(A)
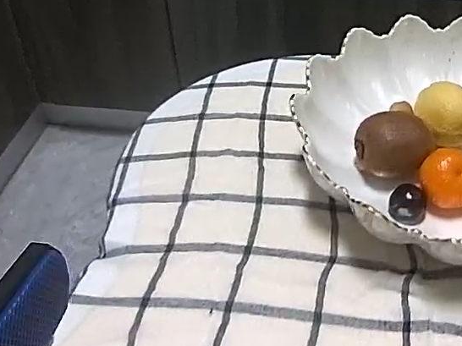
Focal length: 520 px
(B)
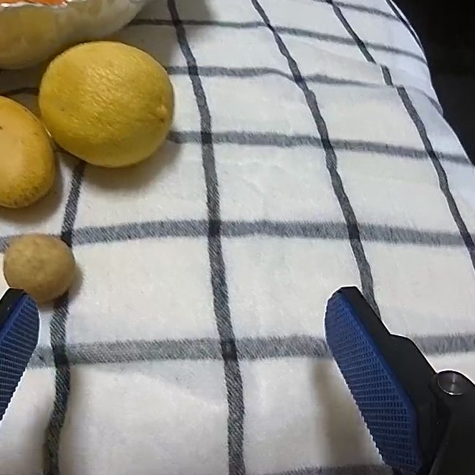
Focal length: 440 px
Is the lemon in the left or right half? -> Left.
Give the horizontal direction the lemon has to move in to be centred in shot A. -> Left.
